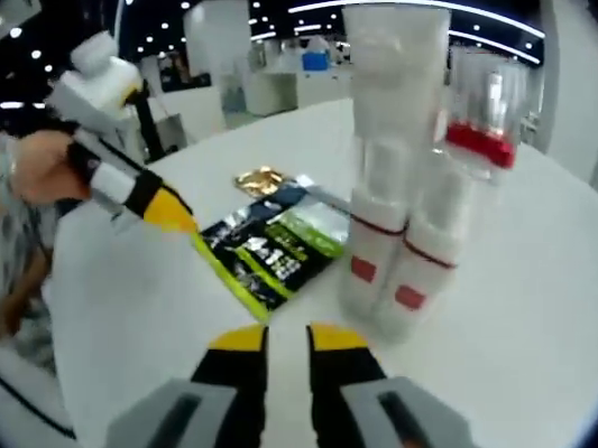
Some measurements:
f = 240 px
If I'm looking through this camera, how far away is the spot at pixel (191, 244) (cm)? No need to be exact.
22 cm
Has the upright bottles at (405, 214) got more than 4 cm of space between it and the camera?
yes
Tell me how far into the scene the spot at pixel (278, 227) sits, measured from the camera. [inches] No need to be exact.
9 in
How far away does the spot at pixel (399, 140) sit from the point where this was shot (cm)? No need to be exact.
9 cm
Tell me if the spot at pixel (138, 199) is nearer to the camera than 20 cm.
yes
